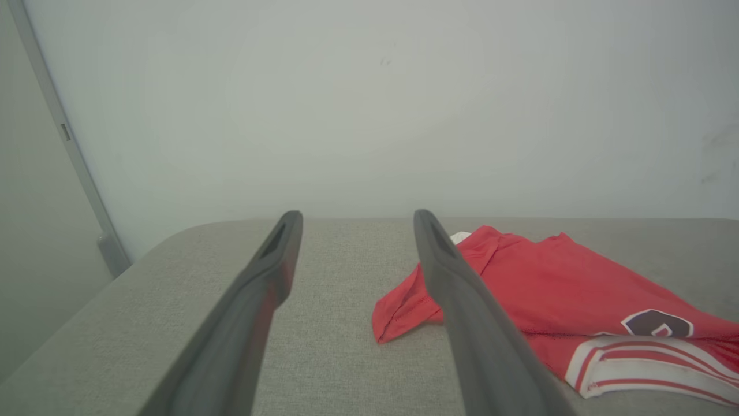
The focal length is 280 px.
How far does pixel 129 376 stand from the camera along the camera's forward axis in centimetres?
24.6

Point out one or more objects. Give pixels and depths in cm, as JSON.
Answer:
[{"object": "garment", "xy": [554, 289], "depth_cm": 28.1}]

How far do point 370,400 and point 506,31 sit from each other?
1.990 feet

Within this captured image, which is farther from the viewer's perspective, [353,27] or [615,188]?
[615,188]

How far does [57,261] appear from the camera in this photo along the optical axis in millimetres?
597

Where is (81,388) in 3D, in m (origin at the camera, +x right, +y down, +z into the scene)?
(-0.257, 0.170, 0.238)

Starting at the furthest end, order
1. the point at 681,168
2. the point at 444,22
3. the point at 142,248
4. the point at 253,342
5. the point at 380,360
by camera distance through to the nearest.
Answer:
1. the point at 142,248
2. the point at 681,168
3. the point at 444,22
4. the point at 380,360
5. the point at 253,342

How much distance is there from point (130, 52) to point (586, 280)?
84.2cm

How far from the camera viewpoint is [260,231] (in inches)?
18.71

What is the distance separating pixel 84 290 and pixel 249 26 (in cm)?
73.9

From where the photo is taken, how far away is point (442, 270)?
0.078m

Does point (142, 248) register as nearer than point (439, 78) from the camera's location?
No

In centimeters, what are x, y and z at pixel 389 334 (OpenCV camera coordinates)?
(2.2, 12.5, 26.4)

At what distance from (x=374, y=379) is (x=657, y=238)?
0.479m

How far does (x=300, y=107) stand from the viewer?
583 millimetres

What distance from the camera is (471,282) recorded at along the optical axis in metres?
0.073

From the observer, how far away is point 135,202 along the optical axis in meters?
0.703

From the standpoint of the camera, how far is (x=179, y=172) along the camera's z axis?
66.0 centimetres
